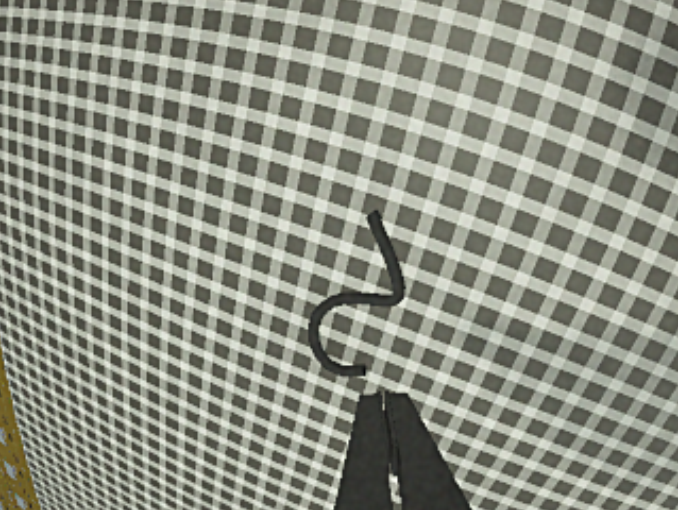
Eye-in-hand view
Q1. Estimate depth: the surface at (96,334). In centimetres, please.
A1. 35.6 centimetres.

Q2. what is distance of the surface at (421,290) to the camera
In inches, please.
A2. 10.2 inches.

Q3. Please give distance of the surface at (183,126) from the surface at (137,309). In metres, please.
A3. 0.129 metres.

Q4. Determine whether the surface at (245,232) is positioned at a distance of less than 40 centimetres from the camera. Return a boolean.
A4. True

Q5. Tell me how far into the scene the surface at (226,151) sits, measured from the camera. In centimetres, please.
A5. 26.7 centimetres.

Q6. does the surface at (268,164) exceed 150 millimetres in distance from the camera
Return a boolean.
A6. True

